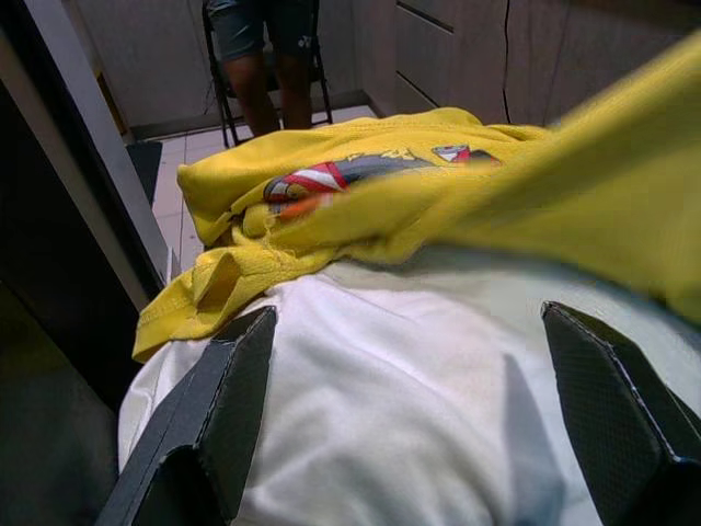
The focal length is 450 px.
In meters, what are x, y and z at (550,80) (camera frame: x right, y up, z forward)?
(0.373, 0.347, 0.858)

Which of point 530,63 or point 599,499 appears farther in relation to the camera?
point 530,63

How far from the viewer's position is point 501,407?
121 mm

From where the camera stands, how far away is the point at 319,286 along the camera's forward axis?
0.151 m

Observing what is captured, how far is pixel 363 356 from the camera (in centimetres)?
11.8

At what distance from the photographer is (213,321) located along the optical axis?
0.589 feet

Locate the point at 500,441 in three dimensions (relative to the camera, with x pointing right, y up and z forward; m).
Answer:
(0.037, -0.046, 0.114)

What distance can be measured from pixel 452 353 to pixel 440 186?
61 millimetres

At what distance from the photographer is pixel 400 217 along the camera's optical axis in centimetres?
16.9

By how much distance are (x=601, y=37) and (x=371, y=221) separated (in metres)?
0.777

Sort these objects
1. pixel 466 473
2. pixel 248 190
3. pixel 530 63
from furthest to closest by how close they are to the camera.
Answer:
1. pixel 530 63
2. pixel 248 190
3. pixel 466 473

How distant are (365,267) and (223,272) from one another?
60 mm

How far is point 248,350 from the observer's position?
0.091m

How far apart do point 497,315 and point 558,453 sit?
0.153 feet

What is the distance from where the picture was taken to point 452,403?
11.9 centimetres

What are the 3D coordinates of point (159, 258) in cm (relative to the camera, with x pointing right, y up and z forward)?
(-49.4, 0.9, 112.2)

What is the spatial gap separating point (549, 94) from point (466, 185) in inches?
33.18

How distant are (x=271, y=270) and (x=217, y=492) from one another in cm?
11.3

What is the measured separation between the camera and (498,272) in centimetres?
16.0

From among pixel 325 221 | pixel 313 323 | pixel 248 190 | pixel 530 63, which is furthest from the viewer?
pixel 530 63

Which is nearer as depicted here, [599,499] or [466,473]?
[599,499]

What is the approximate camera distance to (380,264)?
0.576ft

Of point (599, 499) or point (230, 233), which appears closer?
point (599, 499)
